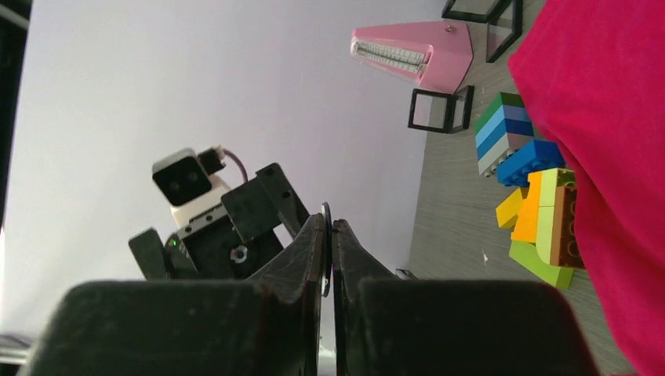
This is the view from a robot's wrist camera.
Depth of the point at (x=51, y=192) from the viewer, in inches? 30.1 in.
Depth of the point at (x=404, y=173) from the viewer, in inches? 32.2 in.
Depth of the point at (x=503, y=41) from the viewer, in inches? 17.7 in.
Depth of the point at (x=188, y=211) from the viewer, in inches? 11.7 in.
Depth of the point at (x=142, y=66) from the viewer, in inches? 30.3 in.
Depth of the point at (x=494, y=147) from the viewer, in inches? 15.1 in.
